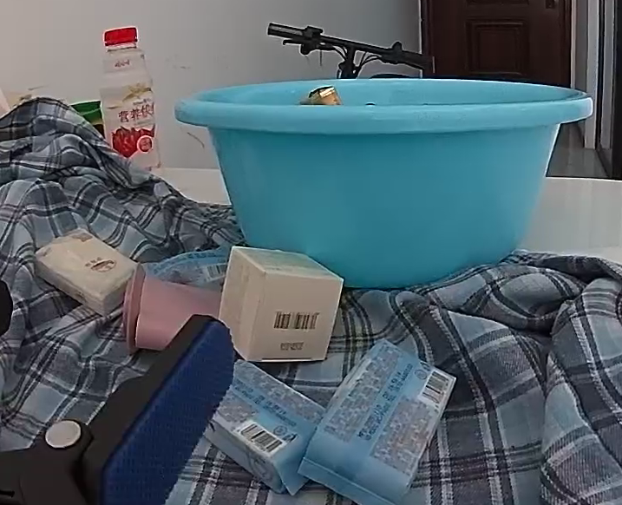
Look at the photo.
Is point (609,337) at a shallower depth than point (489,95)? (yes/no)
Yes.

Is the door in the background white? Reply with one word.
No

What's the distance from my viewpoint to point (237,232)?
About 0.460 m.

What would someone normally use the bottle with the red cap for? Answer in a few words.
Holding a drink

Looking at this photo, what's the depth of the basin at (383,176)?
I'd say 0.281 m.

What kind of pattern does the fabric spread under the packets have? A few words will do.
A plaid check pattern

